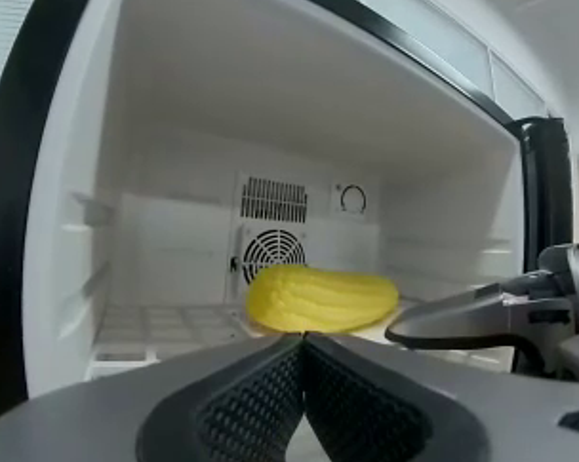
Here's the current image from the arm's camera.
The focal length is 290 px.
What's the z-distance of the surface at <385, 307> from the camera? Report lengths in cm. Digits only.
21.5
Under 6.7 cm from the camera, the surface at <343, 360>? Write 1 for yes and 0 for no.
0
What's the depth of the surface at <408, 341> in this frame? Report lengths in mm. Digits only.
159
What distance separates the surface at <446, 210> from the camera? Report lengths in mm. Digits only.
313
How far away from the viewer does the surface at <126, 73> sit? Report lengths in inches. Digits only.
5.2
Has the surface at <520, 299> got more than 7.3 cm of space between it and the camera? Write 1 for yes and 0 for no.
1
